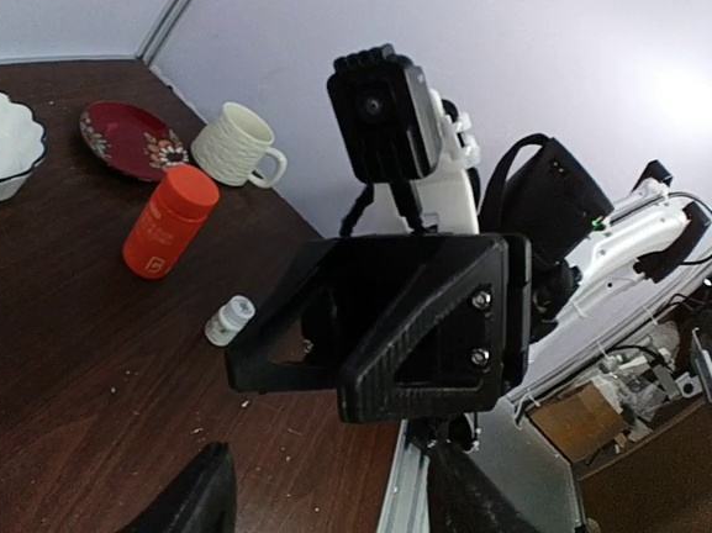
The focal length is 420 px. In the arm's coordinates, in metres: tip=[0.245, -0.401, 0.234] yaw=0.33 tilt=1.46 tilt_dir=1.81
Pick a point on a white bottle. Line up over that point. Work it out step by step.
White bottle: at (220, 326)
Going straight down, the gripper lands: below the picture
Gap right in the picture ~ 0.021 m
Gap up in the picture ~ 0.221 m
Picture right, in the arm's axes = (cos(yaw), sin(yaw)) = (cos(0.33), sin(0.33)) = (0.946, 0.324)
Picture up, in the arm's axes = (-sin(yaw), cos(yaw)) = (-0.324, 0.946)
Move = gap right * picture right + gap up * picture up = 0.021 * (0.946, 0.324) + 0.221 * (-0.324, 0.946) = (-0.052, 0.216) m
Target = tip + move = (0.245, -0.401) + (-0.052, 0.216) = (0.193, -0.185) m
Distance to move = sqrt((-0.052)**2 + 0.216**2) = 0.222 m
Lined up before moving (within 0.02 m)? 0.222 >= 0.02, so no
